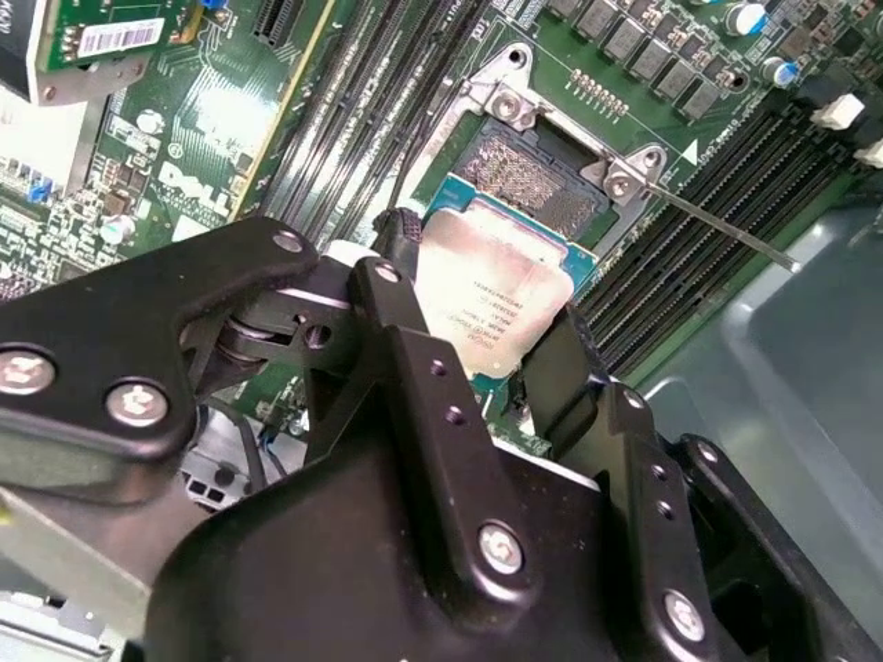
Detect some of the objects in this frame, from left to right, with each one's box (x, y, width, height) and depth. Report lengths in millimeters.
green motherboard: [0, 0, 883, 382], 178 mm
white plastic connector: [811, 94, 54, 37], 156 mm
white plastic connector: [854, 139, 29, 31], 162 mm

